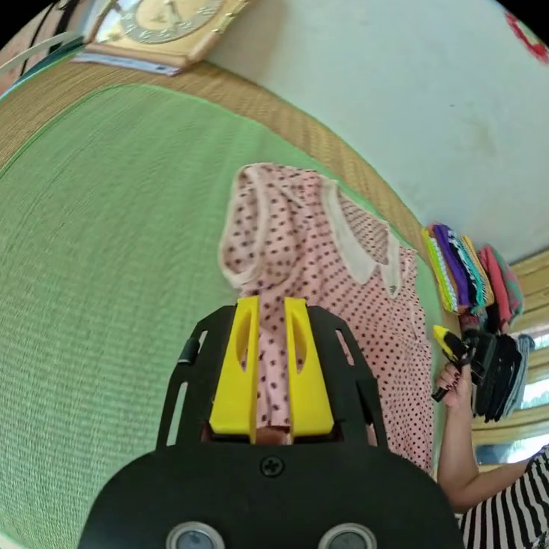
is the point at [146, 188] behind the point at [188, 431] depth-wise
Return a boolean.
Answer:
true
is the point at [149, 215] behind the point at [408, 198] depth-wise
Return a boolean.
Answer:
false
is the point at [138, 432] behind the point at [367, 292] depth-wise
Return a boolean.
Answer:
false
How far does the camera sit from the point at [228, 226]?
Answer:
9.3 in
